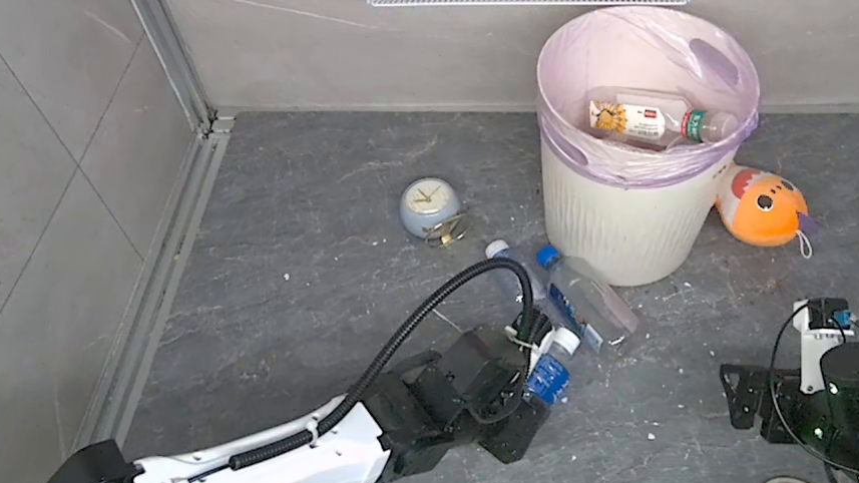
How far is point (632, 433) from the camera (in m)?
0.889
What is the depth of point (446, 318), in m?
0.987
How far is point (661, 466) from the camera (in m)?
0.859
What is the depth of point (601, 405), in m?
0.910
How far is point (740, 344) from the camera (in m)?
0.967
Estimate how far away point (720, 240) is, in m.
1.064
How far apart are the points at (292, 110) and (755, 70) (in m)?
0.764
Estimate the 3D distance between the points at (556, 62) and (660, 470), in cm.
50.8
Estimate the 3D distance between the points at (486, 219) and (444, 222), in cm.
7.4
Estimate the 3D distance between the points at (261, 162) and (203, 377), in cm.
36.3
